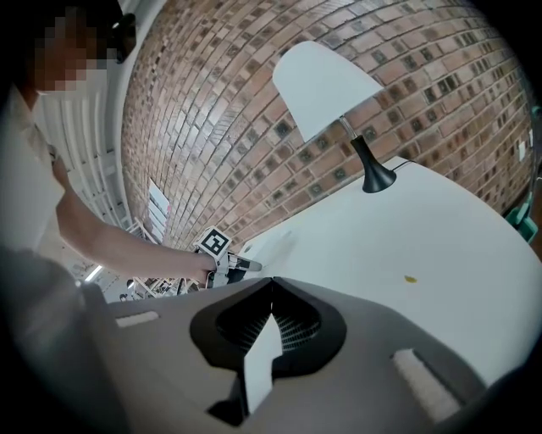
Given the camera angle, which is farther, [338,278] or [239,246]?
[239,246]

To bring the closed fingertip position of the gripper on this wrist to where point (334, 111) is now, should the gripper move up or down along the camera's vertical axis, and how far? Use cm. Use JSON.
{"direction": "up", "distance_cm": 23.6}

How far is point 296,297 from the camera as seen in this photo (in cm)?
7.4

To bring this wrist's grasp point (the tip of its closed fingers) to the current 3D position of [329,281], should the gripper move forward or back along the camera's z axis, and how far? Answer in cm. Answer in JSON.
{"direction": "forward", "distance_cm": 8.8}

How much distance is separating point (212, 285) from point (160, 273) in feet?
0.431

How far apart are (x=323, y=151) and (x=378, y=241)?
1.072 ft

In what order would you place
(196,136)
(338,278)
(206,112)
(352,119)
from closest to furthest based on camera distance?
(338,278)
(352,119)
(206,112)
(196,136)

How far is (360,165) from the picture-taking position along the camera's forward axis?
360mm

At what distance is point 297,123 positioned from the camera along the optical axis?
24.6 cm

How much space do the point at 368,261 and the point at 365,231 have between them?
6.8 cm

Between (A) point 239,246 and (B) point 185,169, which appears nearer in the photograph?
(B) point 185,169

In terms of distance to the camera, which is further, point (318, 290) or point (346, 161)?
point (346, 161)

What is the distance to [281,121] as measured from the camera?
369 mm

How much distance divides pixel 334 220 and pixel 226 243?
0.933ft

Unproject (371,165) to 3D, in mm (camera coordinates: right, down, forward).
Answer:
(244, -125, 258)

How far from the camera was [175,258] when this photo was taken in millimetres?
245

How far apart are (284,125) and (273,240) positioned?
42.0 cm

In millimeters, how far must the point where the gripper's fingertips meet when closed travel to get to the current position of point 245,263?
253

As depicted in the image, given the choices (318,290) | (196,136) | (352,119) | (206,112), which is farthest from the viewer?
(196,136)

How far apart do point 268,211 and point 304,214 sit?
177 millimetres

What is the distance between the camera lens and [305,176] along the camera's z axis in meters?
0.448

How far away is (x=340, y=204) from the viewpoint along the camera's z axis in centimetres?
35.1

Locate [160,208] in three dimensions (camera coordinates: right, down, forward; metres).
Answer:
(-1.061, -0.075, 0.980)

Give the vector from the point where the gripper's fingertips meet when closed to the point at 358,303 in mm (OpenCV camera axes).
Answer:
(59, 0, -47)

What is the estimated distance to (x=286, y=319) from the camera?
0.269 feet

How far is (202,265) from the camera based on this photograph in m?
0.274

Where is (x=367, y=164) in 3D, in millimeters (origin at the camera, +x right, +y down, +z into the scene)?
(236, -130, 264)
